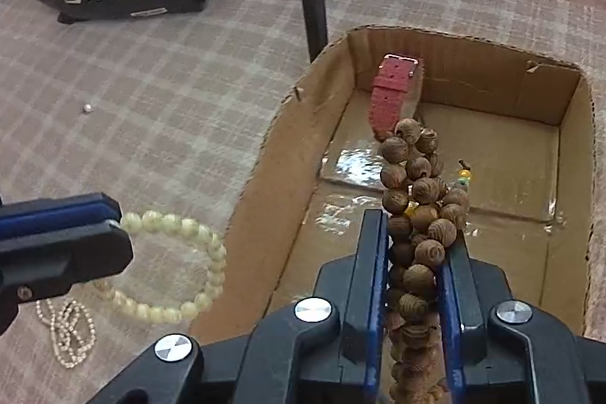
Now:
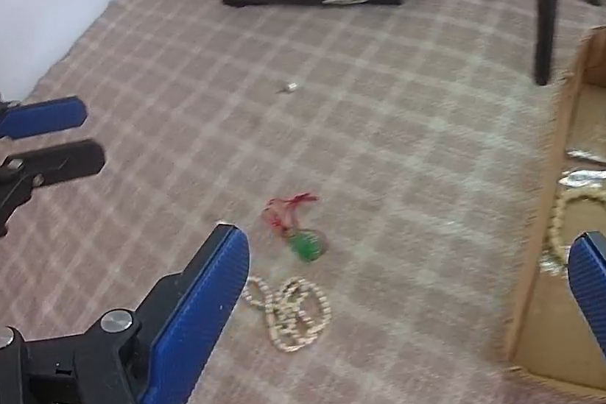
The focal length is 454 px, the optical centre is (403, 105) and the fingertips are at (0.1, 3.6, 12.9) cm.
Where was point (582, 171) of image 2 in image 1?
[332, 194]
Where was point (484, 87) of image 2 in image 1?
[253, 99]
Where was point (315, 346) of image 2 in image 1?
[85, 364]
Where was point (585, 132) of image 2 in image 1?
[345, 148]
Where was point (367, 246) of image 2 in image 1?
[125, 271]
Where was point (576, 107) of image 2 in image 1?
[339, 119]
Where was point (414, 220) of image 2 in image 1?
[164, 246]
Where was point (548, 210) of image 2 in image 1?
[287, 239]
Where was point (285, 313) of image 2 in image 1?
[64, 332]
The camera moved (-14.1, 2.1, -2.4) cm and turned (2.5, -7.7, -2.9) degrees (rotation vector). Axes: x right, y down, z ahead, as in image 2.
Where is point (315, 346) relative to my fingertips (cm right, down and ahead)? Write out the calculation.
Same point in image 1: (85, 364)
Lens distortion: too large to triangulate
Depth by eye ≈ 26.2 cm
Right of the camera ≈ -5.7 cm
Down from the camera ≈ 15.7 cm
From the fingertips = (right, down, depth) - fingertips = (-5.7, 15.7, 26.2) - (0.1, 3.6, 12.9) = (-5.8, 12.1, 13.3) cm
Between the fingers? no
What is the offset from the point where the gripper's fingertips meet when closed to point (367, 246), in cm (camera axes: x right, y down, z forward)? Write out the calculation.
Same point in image 1: (125, 271)
Lens distortion: too large to triangulate
Depth by eye ≈ 30.4 cm
Right of the camera ≈ -2.5 cm
Down from the camera ≈ 9.8 cm
From the fingertips = (right, down, depth) - fingertips = (-2.5, 9.8, 30.4) - (0.1, 3.6, 12.9) = (-2.6, 6.2, 17.5) cm
Between the fingers? no
